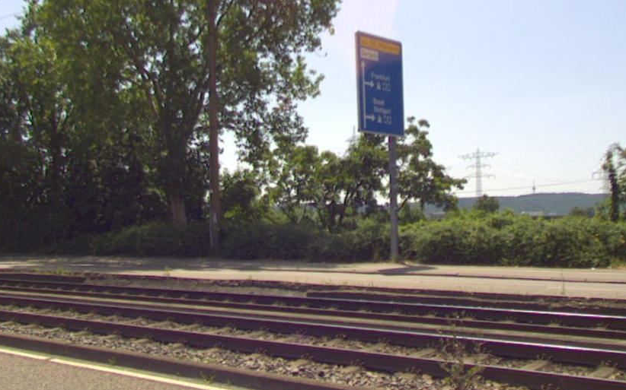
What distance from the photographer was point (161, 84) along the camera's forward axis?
33314 mm

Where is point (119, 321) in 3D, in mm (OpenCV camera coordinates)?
(-3211, 2053, 12438)

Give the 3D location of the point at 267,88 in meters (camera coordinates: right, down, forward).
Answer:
(-2.07, -4.64, 34.22)

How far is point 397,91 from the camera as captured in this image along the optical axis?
90.7ft

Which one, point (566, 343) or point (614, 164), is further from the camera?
point (614, 164)

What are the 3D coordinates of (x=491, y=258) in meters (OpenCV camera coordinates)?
(5.82, 2.05, 25.13)

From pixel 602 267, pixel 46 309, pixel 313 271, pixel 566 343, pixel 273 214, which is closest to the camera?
pixel 566 343

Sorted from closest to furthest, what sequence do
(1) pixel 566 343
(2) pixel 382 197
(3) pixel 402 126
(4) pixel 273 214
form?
(1) pixel 566 343 < (3) pixel 402 126 < (2) pixel 382 197 < (4) pixel 273 214

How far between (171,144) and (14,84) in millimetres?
13007

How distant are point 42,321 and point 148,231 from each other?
88.4ft

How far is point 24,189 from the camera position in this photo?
41564 mm

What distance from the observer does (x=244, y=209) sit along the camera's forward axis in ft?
127

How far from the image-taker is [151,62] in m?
34.3

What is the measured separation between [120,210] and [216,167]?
871 centimetres

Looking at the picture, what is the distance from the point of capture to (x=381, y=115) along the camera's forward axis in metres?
27.0

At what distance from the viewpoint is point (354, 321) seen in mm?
11502

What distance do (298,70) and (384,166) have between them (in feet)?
25.2

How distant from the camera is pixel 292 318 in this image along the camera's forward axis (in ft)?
40.2

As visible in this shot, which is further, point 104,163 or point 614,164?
point 104,163

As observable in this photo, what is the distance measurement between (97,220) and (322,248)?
1594 centimetres

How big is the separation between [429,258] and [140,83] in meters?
17.2

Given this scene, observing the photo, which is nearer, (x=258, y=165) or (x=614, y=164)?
(x=614, y=164)

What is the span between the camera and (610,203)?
29679mm
